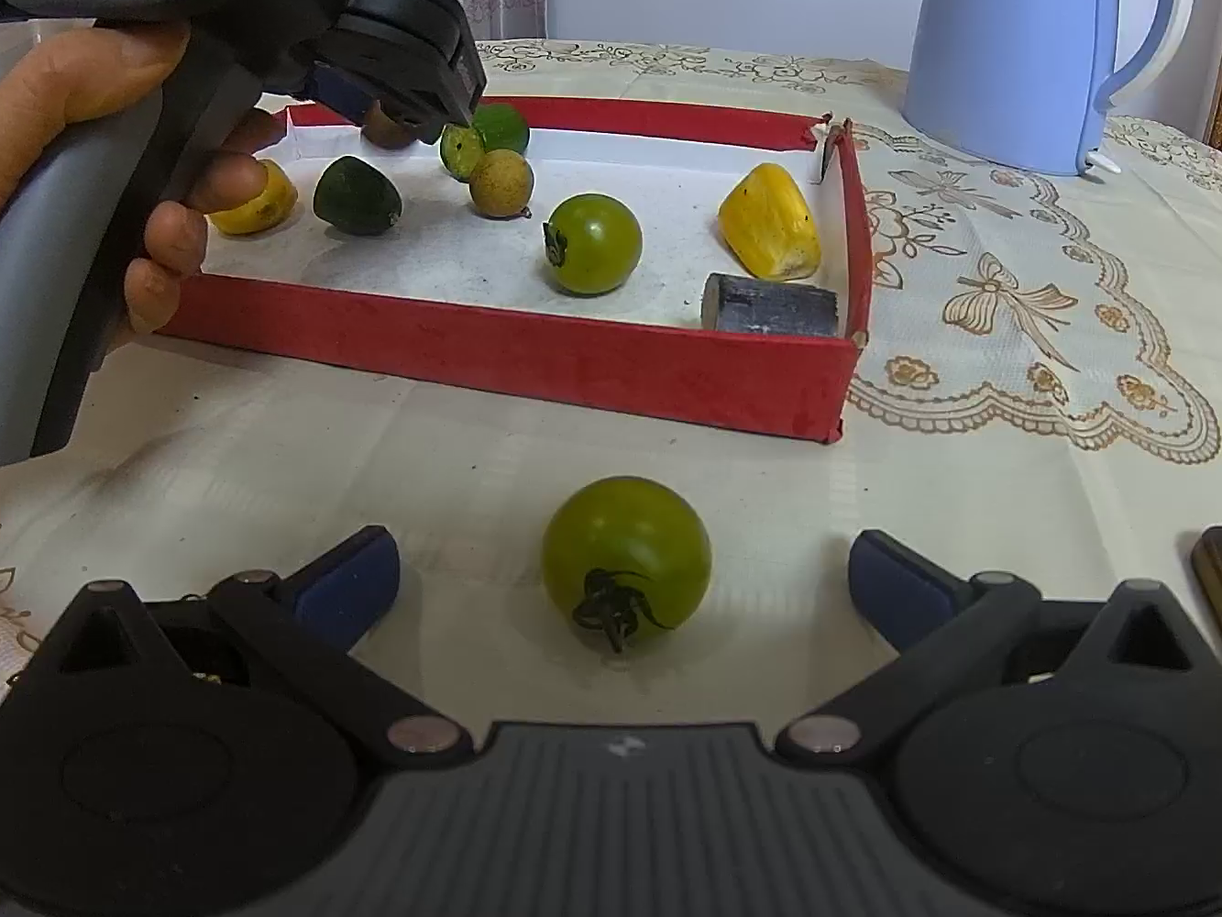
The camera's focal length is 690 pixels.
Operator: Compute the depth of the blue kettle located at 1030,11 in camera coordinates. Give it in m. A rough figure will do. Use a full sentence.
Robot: From the lens, the blue kettle located at 1030,11 is about 0.33 m away.
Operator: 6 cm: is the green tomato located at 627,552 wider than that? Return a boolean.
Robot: False
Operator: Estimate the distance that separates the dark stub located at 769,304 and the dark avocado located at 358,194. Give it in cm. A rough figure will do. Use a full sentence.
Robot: The real-world distance between the dark stub located at 769,304 and the dark avocado located at 358,194 is approximately 18 cm.
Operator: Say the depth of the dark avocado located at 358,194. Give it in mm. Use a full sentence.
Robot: The distance from the camera to the dark avocado located at 358,194 is 264 mm.
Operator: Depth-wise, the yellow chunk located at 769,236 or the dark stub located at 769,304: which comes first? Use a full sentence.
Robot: Looking at the yellow chunk located at 769,236 and the dark stub located at 769,304, what sits nearer the lens is the dark stub.
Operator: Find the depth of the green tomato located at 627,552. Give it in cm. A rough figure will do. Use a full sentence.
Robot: In this image, the depth of the green tomato located at 627,552 is roughly 13 cm.
